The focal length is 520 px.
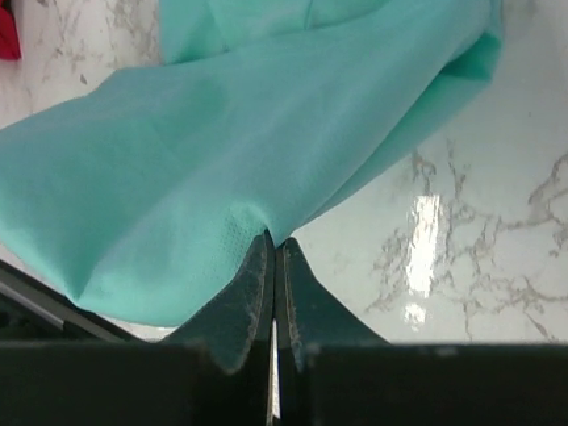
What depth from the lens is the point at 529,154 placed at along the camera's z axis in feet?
0.785

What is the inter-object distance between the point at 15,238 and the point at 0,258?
0.422 m

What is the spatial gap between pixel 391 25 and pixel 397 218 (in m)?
0.104

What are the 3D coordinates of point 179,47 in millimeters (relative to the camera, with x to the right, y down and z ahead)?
(-70, -111, 338)

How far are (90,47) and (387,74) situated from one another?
31.1 centimetres

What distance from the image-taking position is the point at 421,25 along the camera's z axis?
22.2 centimetres

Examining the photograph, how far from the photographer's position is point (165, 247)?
176 millimetres

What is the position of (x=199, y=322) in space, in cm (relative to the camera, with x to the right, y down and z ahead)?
(-1.4, 1.8, 8.7)

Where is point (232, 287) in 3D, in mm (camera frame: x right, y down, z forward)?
(-10, 15, 105)

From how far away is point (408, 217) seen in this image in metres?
0.282

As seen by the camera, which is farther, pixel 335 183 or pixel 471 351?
pixel 335 183

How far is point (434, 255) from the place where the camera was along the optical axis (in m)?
0.278

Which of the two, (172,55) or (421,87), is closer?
(421,87)

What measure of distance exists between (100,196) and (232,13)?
0.140m

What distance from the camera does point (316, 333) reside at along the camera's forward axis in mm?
81

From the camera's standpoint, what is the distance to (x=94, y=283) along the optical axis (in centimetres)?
21.0

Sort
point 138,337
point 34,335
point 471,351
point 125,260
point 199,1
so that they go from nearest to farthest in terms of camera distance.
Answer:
point 471,351 < point 125,260 < point 199,1 < point 138,337 < point 34,335

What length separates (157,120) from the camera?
0.932 ft

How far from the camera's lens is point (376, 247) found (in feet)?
0.978

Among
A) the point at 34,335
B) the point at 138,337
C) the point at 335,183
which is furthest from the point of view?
the point at 34,335

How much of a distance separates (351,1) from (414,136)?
0.276 feet

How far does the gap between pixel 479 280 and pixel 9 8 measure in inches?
18.97

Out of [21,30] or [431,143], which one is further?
[21,30]
